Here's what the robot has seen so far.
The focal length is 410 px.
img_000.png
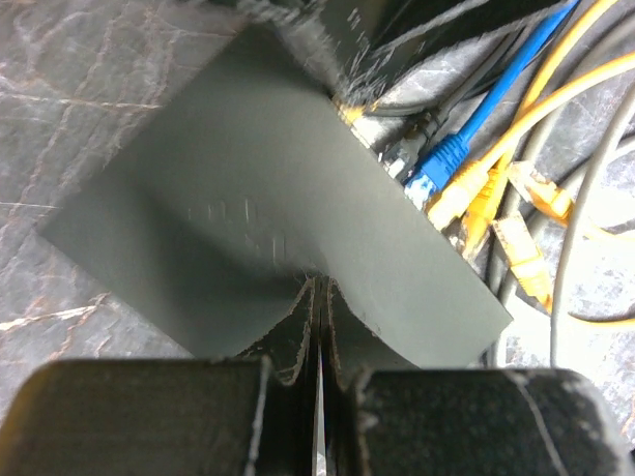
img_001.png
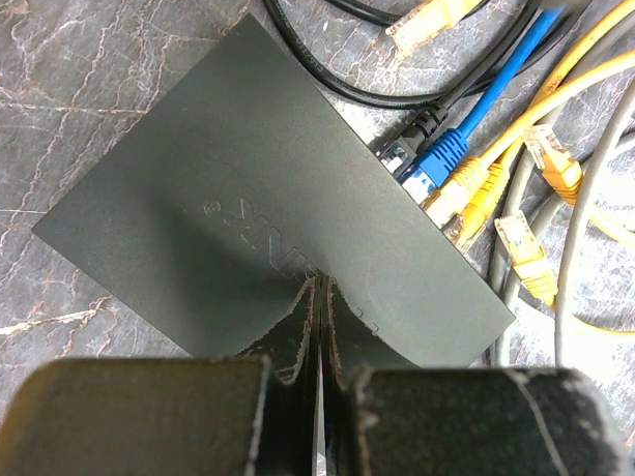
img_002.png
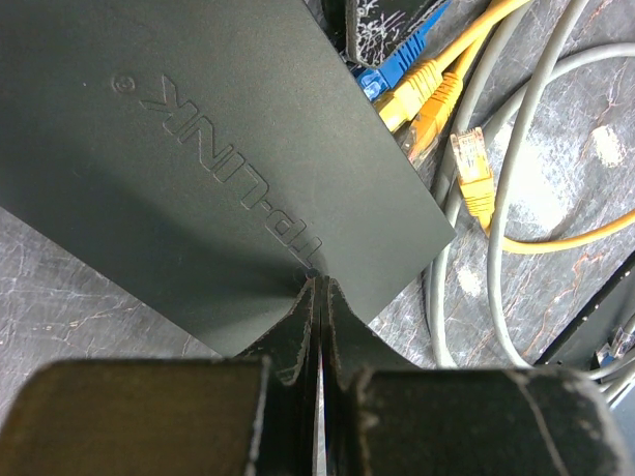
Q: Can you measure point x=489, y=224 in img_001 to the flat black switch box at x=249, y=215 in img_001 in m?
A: 0.115
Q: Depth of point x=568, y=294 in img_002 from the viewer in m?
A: 0.264
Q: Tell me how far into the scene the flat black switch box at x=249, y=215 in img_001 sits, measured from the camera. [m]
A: 0.141
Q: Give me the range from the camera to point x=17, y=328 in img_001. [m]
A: 0.160
